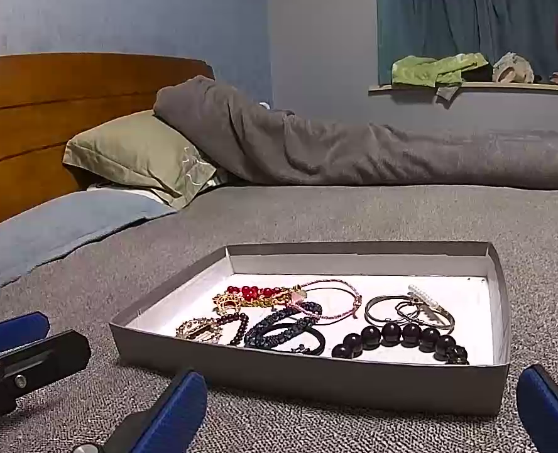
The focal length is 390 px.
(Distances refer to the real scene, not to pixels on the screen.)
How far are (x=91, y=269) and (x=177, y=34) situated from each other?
149.2 cm

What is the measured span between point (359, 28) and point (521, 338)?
233.5 centimetres

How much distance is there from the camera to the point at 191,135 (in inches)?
43.83

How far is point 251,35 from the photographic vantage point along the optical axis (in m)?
2.215

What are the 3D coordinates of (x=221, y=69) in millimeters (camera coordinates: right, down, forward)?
(-341, -854, 1986)

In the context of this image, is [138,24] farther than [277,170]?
Yes

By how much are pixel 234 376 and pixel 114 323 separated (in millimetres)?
127

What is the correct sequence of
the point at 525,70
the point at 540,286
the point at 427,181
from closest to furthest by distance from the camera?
the point at 540,286, the point at 427,181, the point at 525,70

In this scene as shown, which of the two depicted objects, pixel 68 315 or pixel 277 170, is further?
pixel 277 170

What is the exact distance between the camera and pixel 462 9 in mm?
2282

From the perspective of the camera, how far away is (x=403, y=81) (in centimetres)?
205.0

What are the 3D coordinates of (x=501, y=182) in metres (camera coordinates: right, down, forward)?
(0.466, -0.104, 0.724)

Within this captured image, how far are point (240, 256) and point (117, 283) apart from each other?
0.599 ft

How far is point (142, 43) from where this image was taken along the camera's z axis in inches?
58.37

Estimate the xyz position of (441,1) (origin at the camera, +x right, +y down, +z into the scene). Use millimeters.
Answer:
(1093, -1713, 2337)

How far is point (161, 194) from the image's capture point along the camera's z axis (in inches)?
38.10

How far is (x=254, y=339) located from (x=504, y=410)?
0.188 m

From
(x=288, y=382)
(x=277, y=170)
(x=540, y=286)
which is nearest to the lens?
(x=288, y=382)

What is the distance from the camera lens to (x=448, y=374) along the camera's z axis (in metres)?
0.167

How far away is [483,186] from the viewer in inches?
28.69

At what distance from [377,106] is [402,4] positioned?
797mm

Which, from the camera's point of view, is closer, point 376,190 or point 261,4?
point 376,190

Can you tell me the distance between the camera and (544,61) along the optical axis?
2.087 m
